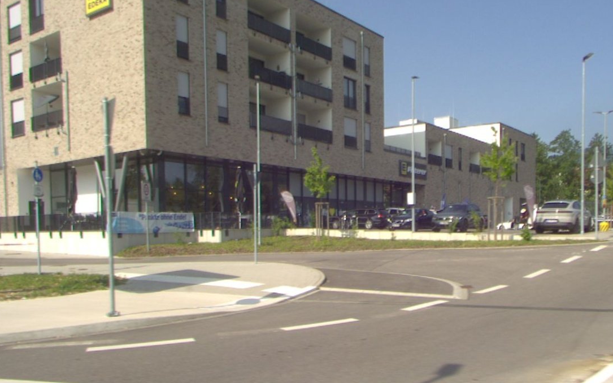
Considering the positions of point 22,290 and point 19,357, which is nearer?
point 19,357

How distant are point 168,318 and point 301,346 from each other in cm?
356

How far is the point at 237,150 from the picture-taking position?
119 feet

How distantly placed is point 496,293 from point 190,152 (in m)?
24.1

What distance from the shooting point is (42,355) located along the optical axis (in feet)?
25.2

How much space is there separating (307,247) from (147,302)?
15806 millimetres

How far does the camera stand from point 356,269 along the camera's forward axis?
60.5ft

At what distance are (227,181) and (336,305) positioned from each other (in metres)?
27.3

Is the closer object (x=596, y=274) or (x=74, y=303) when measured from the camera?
(x=74, y=303)

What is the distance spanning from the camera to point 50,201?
42.3 metres

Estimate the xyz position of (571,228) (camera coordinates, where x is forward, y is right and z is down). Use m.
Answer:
(25.67, 12.78, 1.67)

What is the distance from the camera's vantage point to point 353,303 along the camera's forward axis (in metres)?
12.0

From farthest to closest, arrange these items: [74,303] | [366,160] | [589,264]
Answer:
[366,160] → [589,264] → [74,303]

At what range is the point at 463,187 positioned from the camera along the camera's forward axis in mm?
62367

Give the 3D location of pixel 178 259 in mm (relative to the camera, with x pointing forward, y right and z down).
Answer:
(23574, -5293, 2736)

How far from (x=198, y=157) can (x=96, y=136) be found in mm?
5842

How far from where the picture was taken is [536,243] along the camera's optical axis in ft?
72.7

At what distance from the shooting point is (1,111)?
12.1 metres

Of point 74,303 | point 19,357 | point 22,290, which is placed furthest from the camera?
point 22,290

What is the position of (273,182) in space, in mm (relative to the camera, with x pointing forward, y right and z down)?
(41413, -2333, -581)

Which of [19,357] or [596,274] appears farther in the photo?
[596,274]

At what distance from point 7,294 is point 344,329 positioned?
895 centimetres

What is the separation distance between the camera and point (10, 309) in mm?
11362
